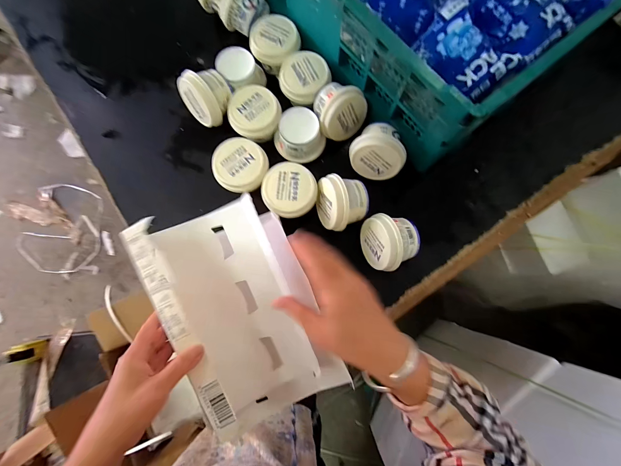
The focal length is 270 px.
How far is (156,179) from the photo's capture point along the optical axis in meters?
0.484

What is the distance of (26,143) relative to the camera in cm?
140.0

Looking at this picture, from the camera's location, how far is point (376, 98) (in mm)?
446

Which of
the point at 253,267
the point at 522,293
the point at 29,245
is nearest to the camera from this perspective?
the point at 253,267

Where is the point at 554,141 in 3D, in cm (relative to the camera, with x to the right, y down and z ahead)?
(45.0, -16.9, 49.6)

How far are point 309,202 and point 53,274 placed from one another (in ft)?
4.946

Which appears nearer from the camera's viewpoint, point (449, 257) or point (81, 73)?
point (449, 257)

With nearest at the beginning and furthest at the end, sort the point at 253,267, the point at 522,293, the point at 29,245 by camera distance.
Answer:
the point at 253,267, the point at 522,293, the point at 29,245

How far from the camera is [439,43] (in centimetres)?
34.4

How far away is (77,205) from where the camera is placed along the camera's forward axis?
133.4cm

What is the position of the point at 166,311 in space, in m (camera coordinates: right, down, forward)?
(-0.167, 0.091, 0.312)

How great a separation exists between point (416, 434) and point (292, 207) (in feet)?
1.051

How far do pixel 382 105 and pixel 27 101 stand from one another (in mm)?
1966

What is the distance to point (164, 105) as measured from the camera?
50.7 centimetres

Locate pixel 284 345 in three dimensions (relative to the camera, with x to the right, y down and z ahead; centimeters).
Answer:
(-3.8, 16.6, 39.6)

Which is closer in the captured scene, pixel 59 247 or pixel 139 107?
pixel 139 107

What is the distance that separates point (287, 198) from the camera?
1.358 feet

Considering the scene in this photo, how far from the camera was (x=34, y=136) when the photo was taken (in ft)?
4.661

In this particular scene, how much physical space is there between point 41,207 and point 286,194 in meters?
1.565

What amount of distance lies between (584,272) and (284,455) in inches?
30.85

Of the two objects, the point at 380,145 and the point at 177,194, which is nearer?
the point at 380,145

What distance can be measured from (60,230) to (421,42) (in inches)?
65.99

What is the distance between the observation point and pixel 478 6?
0.335 metres
